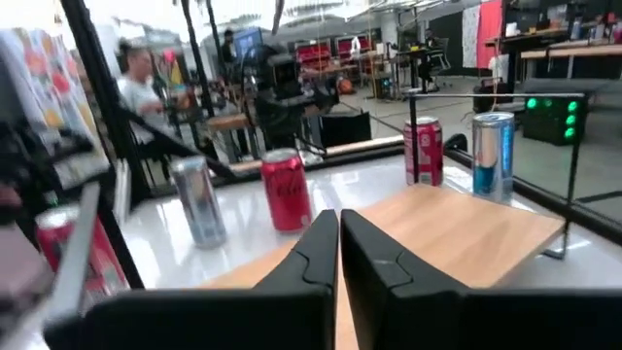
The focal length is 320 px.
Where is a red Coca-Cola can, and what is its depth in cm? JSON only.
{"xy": [282, 169], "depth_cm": 46.2}
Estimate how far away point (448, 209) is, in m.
0.402
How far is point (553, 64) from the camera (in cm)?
341.6
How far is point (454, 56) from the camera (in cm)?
442.8
